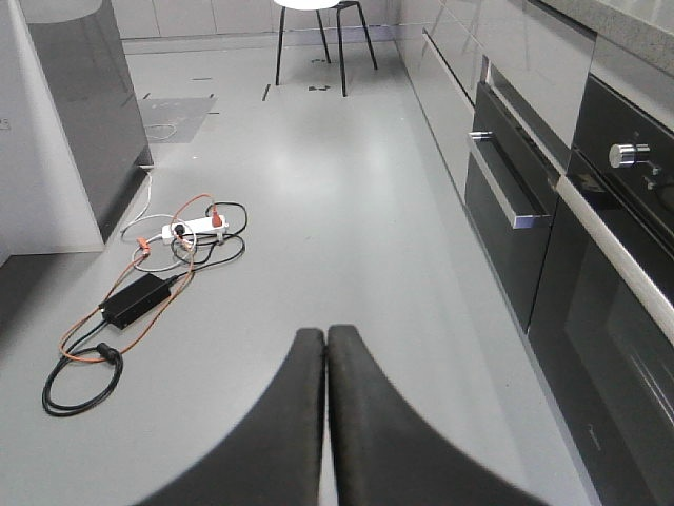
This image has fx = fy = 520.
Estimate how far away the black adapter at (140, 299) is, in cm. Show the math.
Physical span ≈ 9.3 cm
Edge pixels: (130, 284), (147, 310)
Apparent span = sqrt((147 - 130)^2 + (310 - 284)^2) = 31 px
Distance from the camera = focal length * physical span / apparent span = 520 * 9.3 / 31 = 156.0 cm
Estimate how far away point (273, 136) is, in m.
2.48
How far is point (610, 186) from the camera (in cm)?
78.1
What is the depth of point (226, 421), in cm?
116.2
